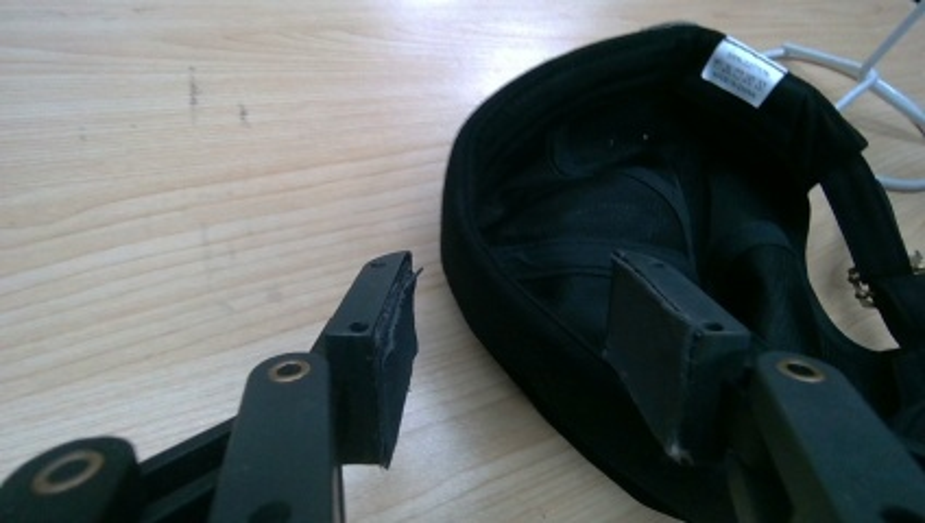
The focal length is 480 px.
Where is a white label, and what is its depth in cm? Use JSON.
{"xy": [742, 73], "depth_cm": 20.4}
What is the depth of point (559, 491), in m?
0.152
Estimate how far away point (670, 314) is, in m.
0.078
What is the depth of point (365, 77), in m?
0.252
